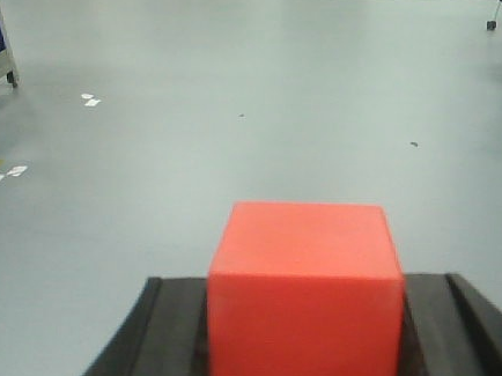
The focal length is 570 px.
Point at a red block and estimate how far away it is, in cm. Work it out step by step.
Pixel: (305, 294)
Endpoints: (208, 315), (400, 322)
Size in pixels = √((400 - 208)² + (322 - 315)²) = 192 px
Real size ≈ 3.5 cm
Depth = focal length · real size / size in pixels = 570 · 3.5 / 192 = 10.4 cm
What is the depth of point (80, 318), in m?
1.418
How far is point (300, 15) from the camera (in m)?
3.383
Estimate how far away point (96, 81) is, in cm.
265.2
